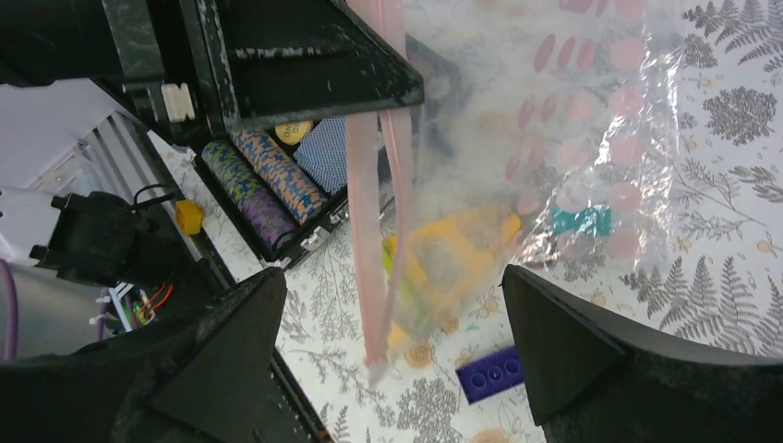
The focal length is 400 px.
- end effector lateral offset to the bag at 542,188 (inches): 5.8 right
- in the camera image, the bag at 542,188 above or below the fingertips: above
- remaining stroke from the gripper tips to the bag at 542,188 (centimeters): 20.4
